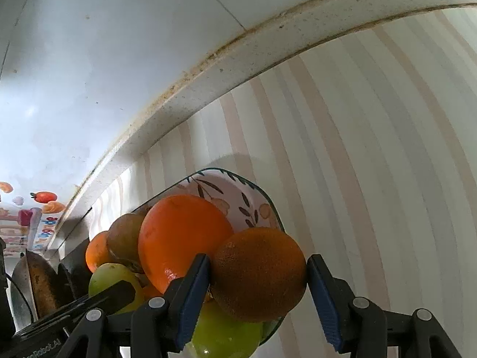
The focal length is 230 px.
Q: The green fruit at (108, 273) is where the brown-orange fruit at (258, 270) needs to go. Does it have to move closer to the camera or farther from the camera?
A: Farther.
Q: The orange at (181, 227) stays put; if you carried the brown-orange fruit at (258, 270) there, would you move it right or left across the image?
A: Left.
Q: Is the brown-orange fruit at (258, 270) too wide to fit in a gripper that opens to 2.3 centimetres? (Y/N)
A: Y.
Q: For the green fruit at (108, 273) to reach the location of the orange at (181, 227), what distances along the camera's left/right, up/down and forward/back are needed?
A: Right: 7.0 centimetres, up: 4.0 centimetres and back: 0.7 centimetres.
